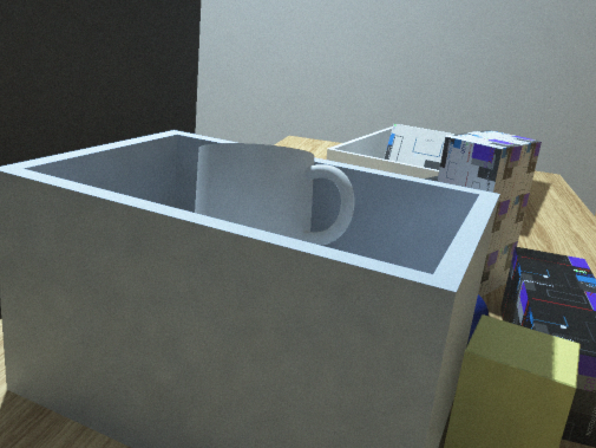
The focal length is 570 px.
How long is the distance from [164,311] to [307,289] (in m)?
0.097

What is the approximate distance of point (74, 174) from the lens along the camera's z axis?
0.420 metres

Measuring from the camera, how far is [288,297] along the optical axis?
30.0cm

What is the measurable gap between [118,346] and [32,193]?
0.367 ft

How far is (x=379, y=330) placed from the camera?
28.3cm

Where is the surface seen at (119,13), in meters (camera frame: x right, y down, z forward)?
(-0.343, -0.404, 1.080)

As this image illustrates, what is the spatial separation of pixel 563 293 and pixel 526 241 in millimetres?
370

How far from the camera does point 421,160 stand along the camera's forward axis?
111.7 cm

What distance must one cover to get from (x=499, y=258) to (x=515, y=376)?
31.9cm

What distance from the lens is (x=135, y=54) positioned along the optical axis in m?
1.162

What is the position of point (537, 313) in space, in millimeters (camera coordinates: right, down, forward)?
(194, 72, 468)

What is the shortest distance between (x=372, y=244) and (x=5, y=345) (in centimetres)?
29.0

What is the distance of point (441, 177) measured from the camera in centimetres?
63.6

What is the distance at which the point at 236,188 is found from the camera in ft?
1.299

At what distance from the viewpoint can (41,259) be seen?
1.218ft

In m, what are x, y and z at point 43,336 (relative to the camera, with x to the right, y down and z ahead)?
(-0.175, 0.077, 0.391)

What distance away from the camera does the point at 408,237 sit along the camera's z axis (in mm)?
461
